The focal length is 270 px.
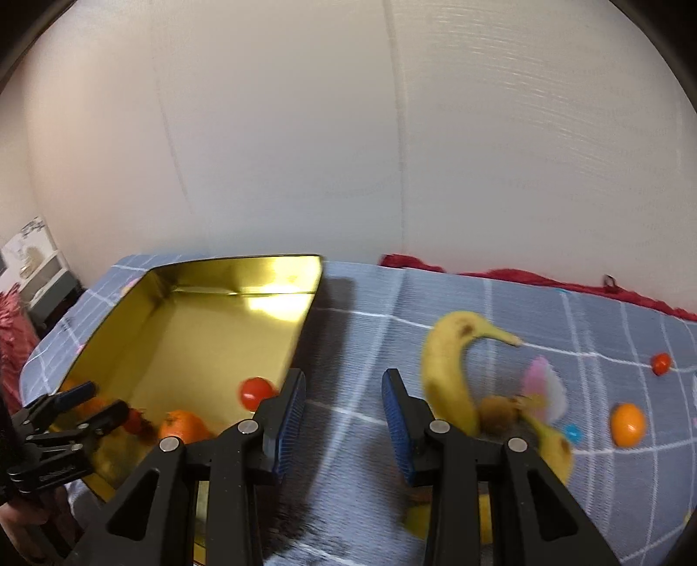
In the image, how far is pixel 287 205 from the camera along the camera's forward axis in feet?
1.177

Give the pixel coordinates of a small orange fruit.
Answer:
(627, 425)

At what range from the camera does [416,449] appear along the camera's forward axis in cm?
7.0

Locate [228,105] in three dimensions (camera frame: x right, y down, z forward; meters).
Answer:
(-0.160, -0.278, 0.272)

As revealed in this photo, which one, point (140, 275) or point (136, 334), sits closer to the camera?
point (136, 334)

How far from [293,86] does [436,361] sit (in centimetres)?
33.2

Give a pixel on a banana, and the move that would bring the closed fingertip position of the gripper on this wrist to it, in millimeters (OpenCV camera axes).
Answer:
(448, 374), offset (74, 14, 45)

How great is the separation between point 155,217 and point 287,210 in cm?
36.7

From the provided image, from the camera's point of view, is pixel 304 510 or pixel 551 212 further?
pixel 551 212

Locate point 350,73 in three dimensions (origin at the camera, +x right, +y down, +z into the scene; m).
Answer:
(0.008, -0.253, 0.213)

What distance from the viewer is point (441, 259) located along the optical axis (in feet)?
1.087

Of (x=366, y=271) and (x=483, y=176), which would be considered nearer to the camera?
(x=483, y=176)

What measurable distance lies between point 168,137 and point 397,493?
57.2 centimetres

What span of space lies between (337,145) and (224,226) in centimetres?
25.5

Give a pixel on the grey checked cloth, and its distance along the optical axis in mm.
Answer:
(370, 330), 248 mm

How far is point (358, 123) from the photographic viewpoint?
253 millimetres

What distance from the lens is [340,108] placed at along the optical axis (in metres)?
0.246

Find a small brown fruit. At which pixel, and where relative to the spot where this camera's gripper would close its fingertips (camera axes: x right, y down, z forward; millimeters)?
[499, 412], offset (106, 38, 21)

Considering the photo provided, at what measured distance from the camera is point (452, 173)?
0.255 metres

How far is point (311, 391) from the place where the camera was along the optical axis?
20.6 centimetres

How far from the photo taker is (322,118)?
260mm
